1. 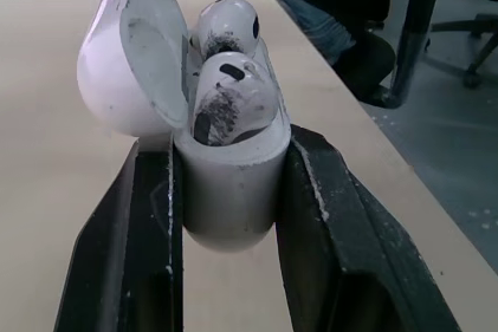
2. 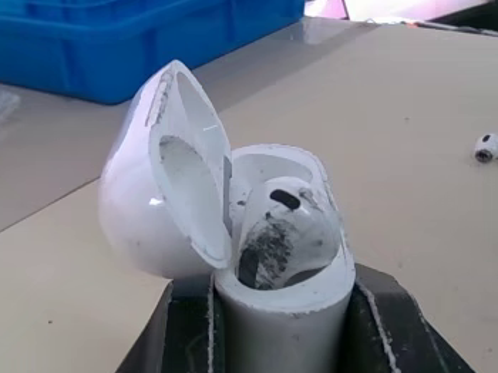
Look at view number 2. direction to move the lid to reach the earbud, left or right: right
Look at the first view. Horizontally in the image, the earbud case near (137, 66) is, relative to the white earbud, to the left.
